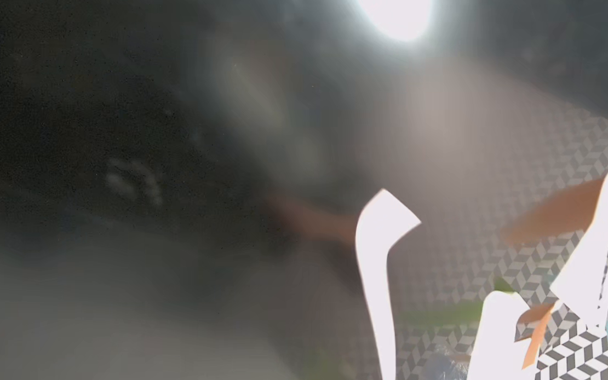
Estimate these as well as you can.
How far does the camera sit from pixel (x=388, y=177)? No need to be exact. 0.09 meters or so.
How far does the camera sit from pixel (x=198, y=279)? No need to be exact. 0.08 meters or so.
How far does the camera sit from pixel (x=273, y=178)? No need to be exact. 0.07 meters or so.
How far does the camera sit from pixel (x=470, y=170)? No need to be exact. 0.10 meters or so.
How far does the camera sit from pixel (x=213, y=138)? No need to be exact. 0.06 meters or so.
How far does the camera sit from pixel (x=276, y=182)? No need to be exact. 0.07 meters or so.
